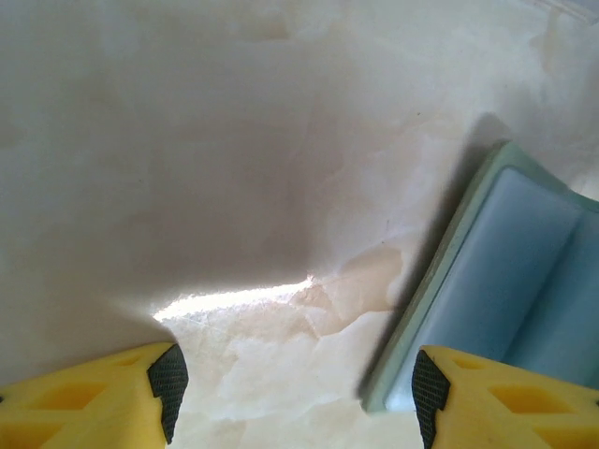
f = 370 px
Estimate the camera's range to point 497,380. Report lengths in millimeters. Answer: 71 mm
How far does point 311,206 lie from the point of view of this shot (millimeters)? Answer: 98 mm
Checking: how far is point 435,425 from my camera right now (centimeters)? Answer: 8.0 cm
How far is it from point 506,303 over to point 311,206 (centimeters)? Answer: 9.1 cm
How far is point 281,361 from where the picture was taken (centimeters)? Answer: 11.1 cm
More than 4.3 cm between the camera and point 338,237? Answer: yep
